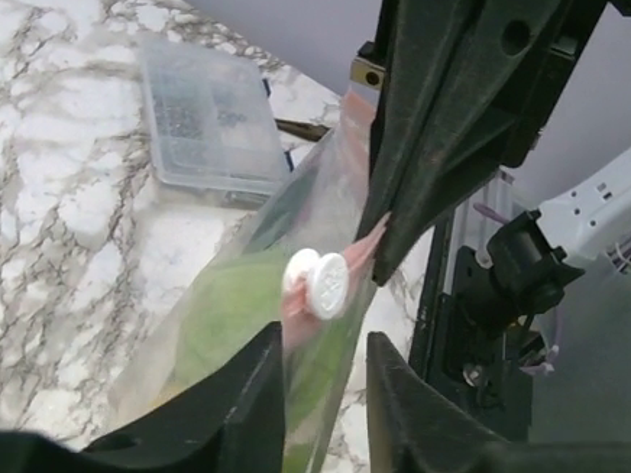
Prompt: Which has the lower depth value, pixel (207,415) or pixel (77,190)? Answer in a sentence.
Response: Checking pixel (207,415) against pixel (77,190), the one with less depth is pixel (207,415).

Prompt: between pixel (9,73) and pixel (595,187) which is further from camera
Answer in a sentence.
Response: Checking pixel (9,73) against pixel (595,187), the farther from the camera turns out to be pixel (9,73).

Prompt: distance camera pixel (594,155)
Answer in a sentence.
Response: Pixel (594,155) lies at roughly 80.0 centimetres from the camera.

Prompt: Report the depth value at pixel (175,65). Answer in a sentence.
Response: Pixel (175,65) is at a depth of 63.3 centimetres.

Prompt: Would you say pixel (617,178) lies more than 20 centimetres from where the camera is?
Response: Yes

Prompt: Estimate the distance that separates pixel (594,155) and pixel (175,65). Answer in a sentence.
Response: A string stretched from pixel (594,155) to pixel (175,65) would measure 58.0 centimetres.

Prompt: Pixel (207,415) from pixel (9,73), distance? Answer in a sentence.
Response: Pixel (9,73) lies at a distance from pixel (207,415) of about 59.7 centimetres.

